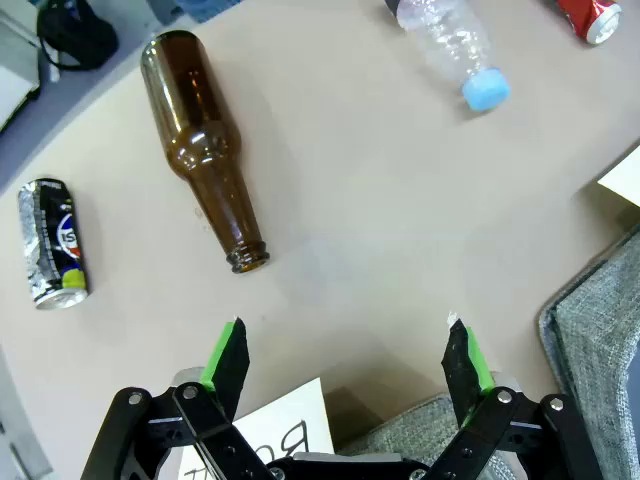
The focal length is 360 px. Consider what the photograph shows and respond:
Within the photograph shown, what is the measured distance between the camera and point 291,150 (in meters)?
0.257

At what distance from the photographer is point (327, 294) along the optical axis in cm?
24.5

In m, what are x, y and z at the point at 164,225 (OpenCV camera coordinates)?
(-0.131, -0.027, 0.269)

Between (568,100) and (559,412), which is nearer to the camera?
(559,412)

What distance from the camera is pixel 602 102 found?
0.226 m

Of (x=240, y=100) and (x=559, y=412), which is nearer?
(x=559, y=412)

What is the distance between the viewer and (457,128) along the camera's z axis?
0.793ft

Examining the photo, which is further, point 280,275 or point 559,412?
point 280,275

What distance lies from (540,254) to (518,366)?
0.265 ft

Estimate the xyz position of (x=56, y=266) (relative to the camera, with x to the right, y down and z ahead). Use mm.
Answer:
(-231, 7, 248)

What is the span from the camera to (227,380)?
112mm

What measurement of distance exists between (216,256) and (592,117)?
0.325 metres

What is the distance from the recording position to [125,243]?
0.897 ft

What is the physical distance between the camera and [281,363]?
9.67 inches

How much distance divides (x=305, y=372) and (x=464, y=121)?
0.706ft

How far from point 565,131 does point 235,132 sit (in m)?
0.255

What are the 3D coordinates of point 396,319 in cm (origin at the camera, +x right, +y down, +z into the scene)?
(4.6, 4.1, 23.7)

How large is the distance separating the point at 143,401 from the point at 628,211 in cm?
33.0

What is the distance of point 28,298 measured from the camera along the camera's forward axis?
0.951 feet

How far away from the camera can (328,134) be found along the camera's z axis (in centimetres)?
25.4

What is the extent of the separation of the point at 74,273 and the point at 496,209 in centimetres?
34.3
